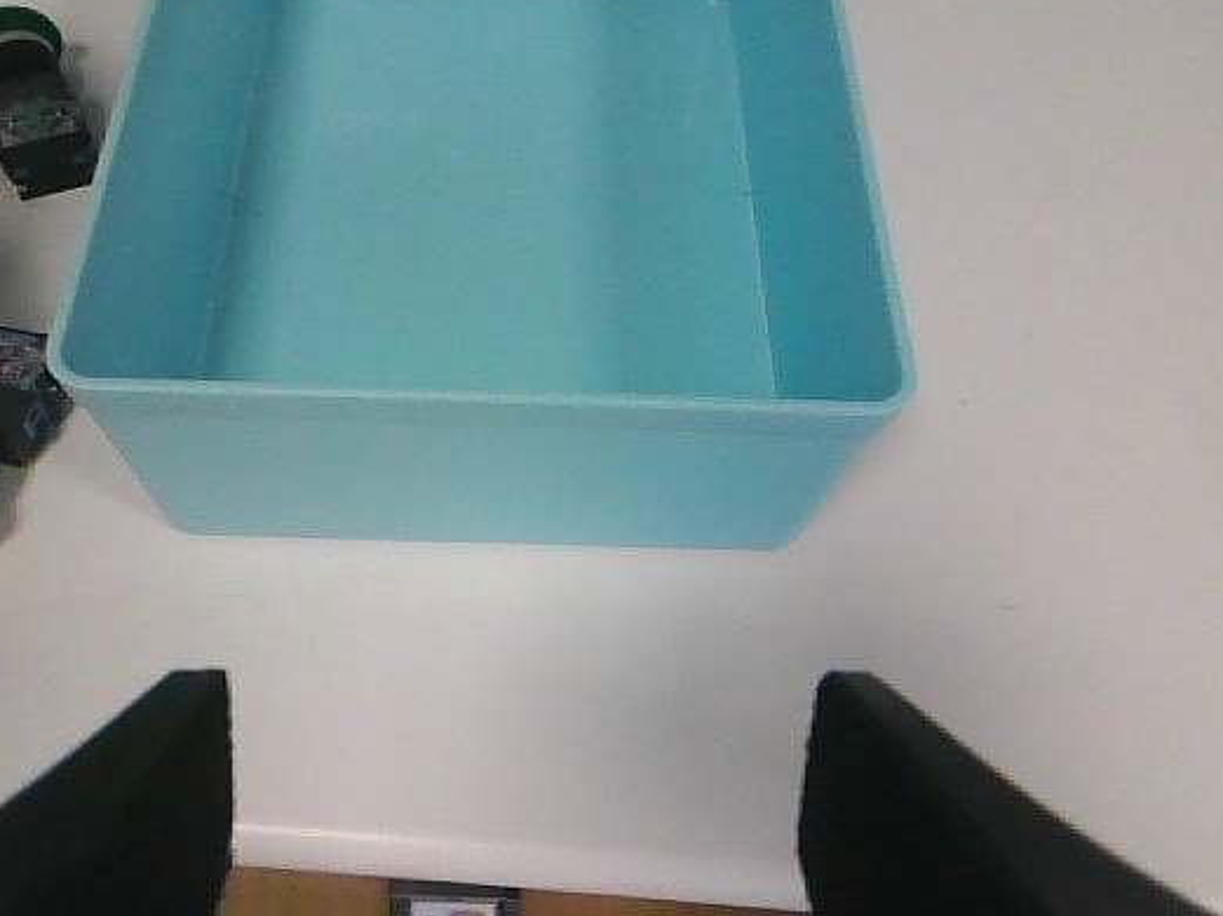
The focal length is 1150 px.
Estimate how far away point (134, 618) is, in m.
0.389
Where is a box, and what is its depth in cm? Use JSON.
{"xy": [487, 243], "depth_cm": 47.3}
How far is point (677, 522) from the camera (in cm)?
38.3
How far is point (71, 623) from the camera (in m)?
0.387
